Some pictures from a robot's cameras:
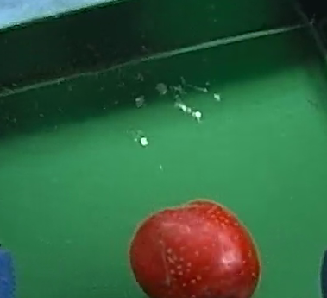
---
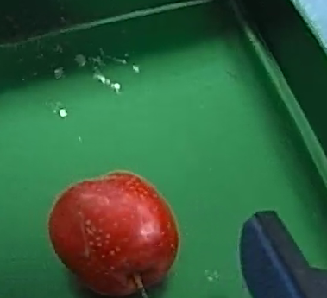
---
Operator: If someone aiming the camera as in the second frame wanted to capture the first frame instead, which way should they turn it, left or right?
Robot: Left.
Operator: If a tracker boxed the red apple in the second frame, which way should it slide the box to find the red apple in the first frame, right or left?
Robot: Right.
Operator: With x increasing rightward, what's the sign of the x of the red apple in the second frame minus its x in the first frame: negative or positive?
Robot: Negative.
